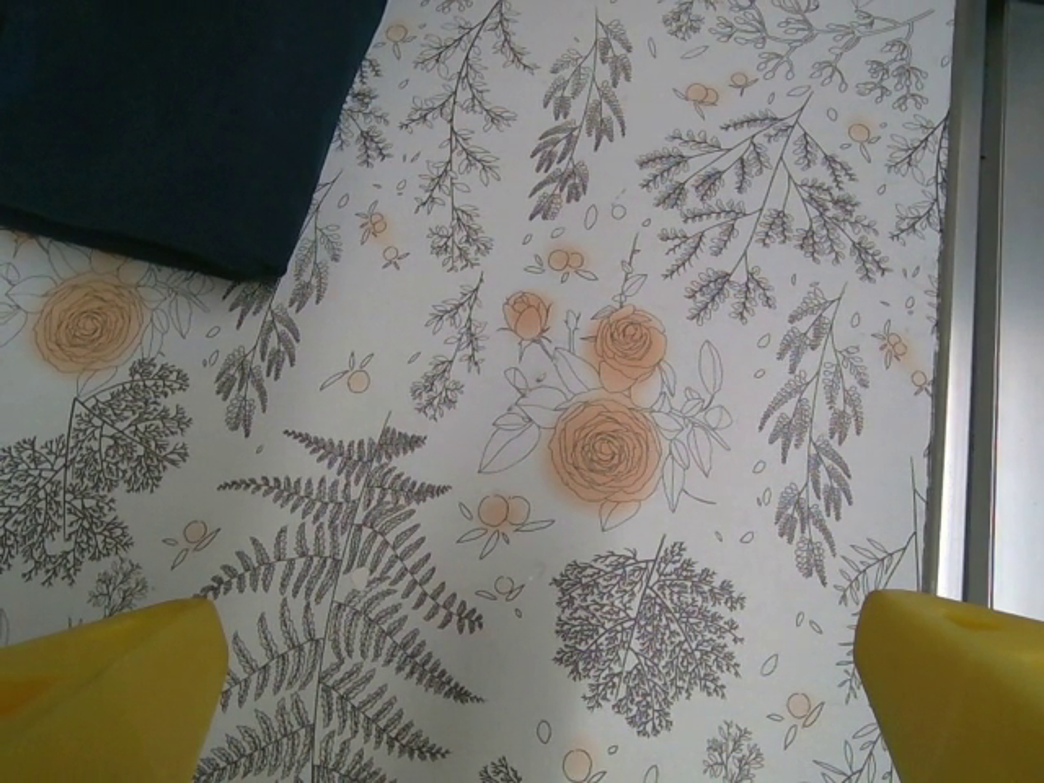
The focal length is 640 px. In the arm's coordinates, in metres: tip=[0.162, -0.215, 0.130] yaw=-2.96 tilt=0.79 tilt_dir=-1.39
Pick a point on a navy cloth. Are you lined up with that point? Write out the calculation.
Navy cloth: pixel (168, 126)
Going straight down, the gripper lands at: (538, 621)
Gap right in the image ≈ -0.144 m
Gap up in the image ≈ 0.185 m
Image right, in the arm's axes = (cos(yaw), sin(yaw)) = (cos(-2.96), sin(-2.96)) = (-0.984, -0.181)
Image up, in the arm's axes = (-sin(yaw), cos(yaw)) = (0.181, -0.984)
Move = gap right × image right + gap up × image up = -0.144 × (-0.984, -0.181) + 0.185 × (0.181, -0.984) = (0.175, -0.156) m
New position = tip + move = (0.162, -0.215) + (0.175, -0.156) = (0.337, -0.371) m
Distance to move = √(0.175² + (-0.156)²) = 0.234 m
Lined up (within 0.02 m)? 0.234 ≥ 0.02, so no
